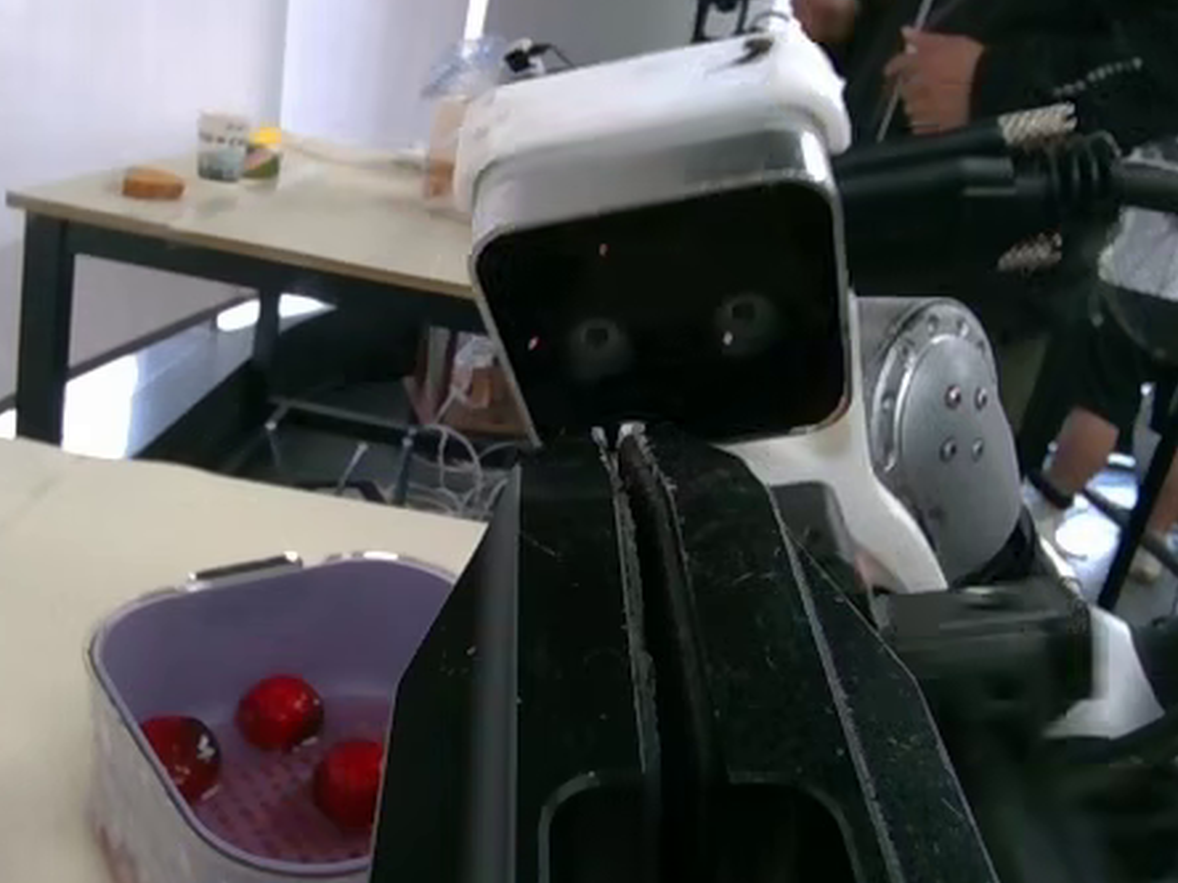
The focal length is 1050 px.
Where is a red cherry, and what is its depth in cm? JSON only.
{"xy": [282, 711], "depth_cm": 39.3}
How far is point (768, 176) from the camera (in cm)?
11.5
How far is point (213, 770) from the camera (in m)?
0.374
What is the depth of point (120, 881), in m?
0.335
